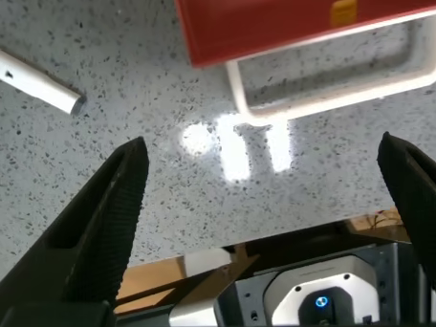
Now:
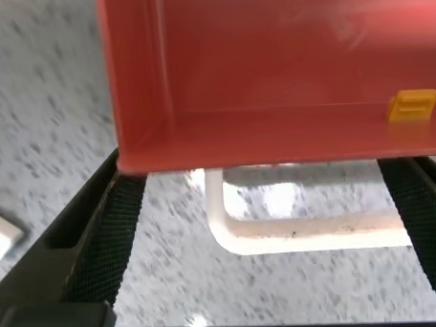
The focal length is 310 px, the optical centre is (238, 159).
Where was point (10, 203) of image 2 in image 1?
[67, 75]
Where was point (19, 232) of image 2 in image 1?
[79, 96]
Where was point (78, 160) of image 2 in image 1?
[112, 28]
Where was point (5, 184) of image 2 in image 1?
[61, 59]
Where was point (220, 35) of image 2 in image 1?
out of view
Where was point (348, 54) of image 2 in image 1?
out of view
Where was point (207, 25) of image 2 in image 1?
out of view
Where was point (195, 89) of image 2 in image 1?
out of view
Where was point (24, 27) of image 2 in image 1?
out of view
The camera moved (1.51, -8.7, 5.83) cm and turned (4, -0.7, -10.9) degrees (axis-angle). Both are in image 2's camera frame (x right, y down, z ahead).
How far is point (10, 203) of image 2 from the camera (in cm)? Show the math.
In image 1: (67, 75)
Lens distortion: small
Without the rotation = (67, 75) rotated by (-4, 0.7, 10.9) degrees = (92, 69)
Parallax in y = 69 - 203 = -134 px
Pixels from centre = 69 - 159 = -90 px
Depth = (focal length * move down - pixels from centre * move ahead) / parallax = (310 * (-8.7) - (-90) * 5.83) / (-134) = (-2697 - (-524.7)) / (-134) = -2172.3 / (-134) = 16.2 cm
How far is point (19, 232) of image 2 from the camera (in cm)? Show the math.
In image 1: (79, 96)
Lens distortion: small
Without the rotation = (79, 96) rotated by (-4, 0.7, 10.9) degrees = (98, 91)
Parallax in y = 91 - 232 = -141 px
Pixels from centre = 91 - 159 = -68 px
Depth = (focal length * move down - pixels from centre * move ahead) / parallax = (310 * (-8.7) - (-68) * 5.83) / (-141) = (-2697 - (-396.44)) / (-141) = -2300.56 / (-141) = 16.3 cm
